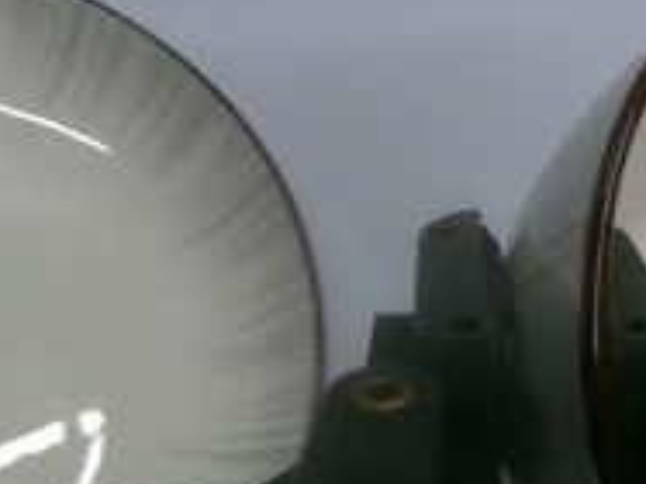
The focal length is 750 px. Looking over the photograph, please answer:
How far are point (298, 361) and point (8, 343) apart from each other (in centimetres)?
6.8

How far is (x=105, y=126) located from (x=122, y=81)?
12 mm

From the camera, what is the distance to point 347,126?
0.760 feet

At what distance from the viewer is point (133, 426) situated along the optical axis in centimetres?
17.2

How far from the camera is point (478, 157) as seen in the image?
0.238m

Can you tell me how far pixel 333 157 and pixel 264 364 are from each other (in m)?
0.080

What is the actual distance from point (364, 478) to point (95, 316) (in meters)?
0.136

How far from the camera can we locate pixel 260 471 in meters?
0.150

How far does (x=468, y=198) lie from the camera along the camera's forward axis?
22.9 cm

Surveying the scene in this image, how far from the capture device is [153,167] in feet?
0.625

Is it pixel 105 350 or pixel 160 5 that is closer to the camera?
pixel 105 350

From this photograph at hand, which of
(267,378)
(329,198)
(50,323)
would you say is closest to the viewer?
(267,378)

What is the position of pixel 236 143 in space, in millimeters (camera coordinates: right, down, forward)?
(-19, -23, 181)

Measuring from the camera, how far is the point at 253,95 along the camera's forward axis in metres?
0.229

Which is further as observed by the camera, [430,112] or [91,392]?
[430,112]

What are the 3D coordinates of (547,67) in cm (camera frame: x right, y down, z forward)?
(8.2, -6.4, 26.6)

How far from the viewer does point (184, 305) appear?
18.1cm

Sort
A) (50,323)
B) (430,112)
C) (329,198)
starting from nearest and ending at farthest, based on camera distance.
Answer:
(50,323)
(329,198)
(430,112)

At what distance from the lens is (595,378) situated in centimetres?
6.8

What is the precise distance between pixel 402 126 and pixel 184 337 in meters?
0.100

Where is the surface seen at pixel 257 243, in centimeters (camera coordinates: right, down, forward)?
(-1.4, 0.0, 17.7)

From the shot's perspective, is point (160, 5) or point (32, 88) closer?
point (32, 88)

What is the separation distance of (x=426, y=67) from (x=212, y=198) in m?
0.102
